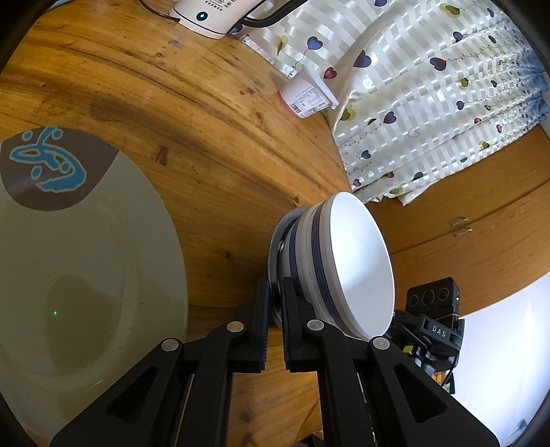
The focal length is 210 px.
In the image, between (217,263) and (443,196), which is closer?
(217,263)

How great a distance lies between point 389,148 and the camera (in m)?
0.81

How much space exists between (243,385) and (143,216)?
0.444 ft

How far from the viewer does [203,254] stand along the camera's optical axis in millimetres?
146

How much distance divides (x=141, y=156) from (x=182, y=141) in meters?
0.05

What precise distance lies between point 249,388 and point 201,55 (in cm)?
41.4

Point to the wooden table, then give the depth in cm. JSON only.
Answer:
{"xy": [193, 113], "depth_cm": 18.1}

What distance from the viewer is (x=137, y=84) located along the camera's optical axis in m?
0.14

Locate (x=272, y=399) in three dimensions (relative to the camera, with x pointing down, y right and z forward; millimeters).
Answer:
(143, -1, 136)

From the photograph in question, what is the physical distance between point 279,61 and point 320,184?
0.44m

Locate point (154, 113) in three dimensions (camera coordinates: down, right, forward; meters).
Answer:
(-0.103, -0.106, 0.145)

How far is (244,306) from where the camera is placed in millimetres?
91

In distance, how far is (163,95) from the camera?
158 millimetres

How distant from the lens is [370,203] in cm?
106.9

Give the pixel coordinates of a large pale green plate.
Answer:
[79,261]

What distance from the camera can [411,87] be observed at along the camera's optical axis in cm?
46.6

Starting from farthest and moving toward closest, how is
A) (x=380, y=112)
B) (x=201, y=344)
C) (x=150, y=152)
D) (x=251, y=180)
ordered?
(x=380, y=112), (x=251, y=180), (x=150, y=152), (x=201, y=344)

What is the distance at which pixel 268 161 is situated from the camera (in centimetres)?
25.4

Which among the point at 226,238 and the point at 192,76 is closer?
the point at 226,238
